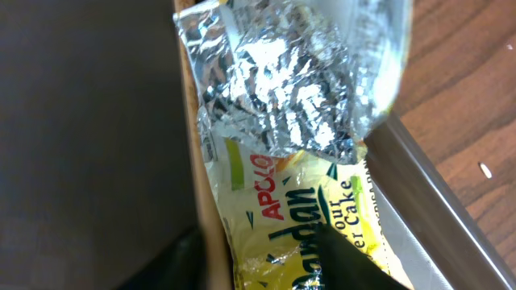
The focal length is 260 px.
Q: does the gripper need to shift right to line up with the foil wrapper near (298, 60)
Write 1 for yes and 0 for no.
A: 1
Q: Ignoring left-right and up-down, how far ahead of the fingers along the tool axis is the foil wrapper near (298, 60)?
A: approx. 0.006 metres
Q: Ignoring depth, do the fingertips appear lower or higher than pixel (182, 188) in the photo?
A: lower
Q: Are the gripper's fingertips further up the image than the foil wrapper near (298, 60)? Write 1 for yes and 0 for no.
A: 0
